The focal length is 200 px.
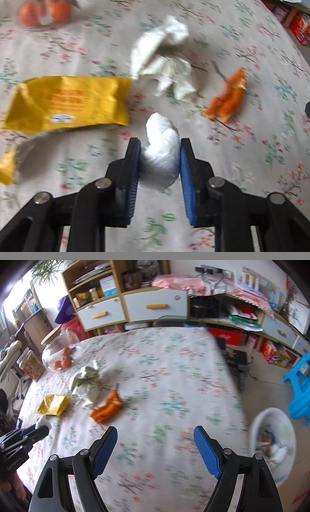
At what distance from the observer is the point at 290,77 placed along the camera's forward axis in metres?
0.270

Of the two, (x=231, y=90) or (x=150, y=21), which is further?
(x=150, y=21)

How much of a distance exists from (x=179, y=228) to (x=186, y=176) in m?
0.101

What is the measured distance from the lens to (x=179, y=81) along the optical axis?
8.17 inches

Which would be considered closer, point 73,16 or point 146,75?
point 146,75

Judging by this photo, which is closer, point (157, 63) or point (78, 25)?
point (157, 63)

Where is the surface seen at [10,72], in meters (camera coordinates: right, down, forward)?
(-0.172, -0.055, 0.188)

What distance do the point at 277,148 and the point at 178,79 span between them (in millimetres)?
146

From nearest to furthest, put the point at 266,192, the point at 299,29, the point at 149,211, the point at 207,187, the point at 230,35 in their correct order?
1. the point at 207,187
2. the point at 149,211
3. the point at 266,192
4. the point at 230,35
5. the point at 299,29

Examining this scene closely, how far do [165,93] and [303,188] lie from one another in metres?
0.209

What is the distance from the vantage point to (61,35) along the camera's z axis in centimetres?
22.0

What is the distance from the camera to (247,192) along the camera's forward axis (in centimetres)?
18.5

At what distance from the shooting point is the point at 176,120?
207mm

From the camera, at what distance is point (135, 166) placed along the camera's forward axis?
95 mm

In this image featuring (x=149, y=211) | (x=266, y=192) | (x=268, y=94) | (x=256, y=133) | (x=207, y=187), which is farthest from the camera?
(x=268, y=94)

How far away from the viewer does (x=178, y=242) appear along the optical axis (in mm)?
156

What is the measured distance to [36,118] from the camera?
0.550ft

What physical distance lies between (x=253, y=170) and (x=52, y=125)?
203mm

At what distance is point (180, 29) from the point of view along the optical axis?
0.640 feet

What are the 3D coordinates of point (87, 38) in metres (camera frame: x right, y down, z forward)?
(-0.085, -0.107, 0.225)

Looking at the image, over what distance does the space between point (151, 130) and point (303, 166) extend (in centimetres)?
21.3

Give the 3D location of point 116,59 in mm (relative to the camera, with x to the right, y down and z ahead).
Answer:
(-45, -76, 222)

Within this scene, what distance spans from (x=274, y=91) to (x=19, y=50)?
0.352 m
